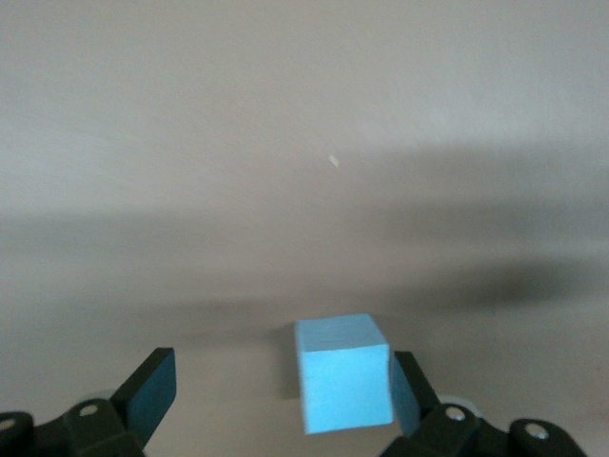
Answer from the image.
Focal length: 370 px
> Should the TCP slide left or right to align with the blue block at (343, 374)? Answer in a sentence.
The side of the gripper that the blue block at (343, 374) is on is the right.
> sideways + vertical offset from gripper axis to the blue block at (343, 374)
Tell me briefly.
Shift 3.3 cm right and 3.3 cm down.
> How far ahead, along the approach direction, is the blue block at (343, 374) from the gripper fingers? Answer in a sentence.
To be level with the blue block at (343, 374), the gripper must still advance 6.6 cm.
